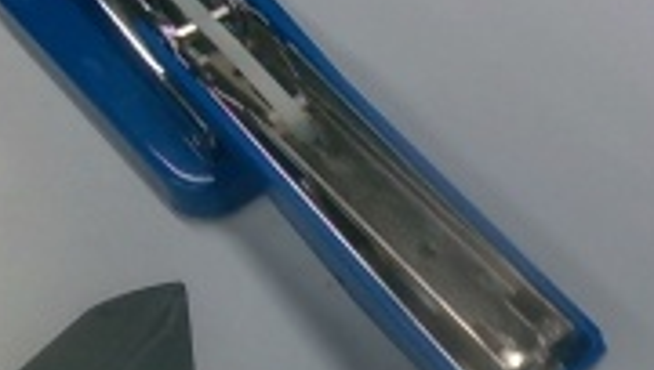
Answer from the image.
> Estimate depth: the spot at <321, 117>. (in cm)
15.4 cm.
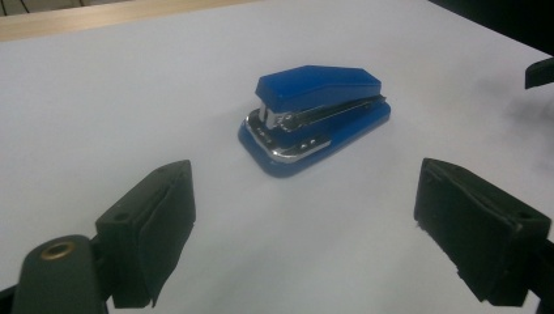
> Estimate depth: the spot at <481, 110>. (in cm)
29.0 cm.
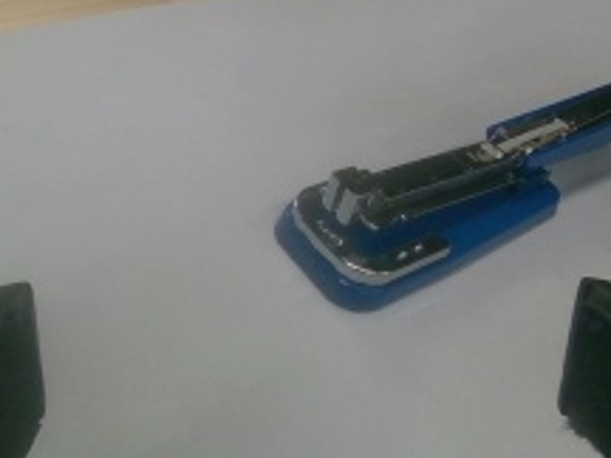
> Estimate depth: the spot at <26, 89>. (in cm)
29.9 cm.
